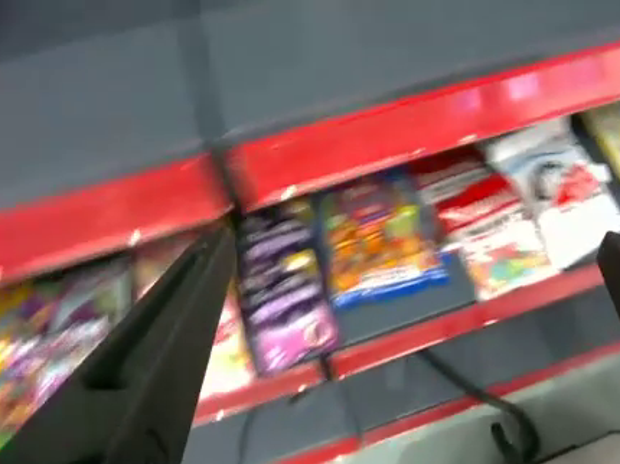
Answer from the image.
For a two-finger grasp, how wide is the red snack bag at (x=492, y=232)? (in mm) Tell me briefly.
Maybe 113 mm.
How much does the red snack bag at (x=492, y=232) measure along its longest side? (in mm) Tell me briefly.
Around 161 mm long.
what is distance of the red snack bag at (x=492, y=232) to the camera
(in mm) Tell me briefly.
That's 681 mm.
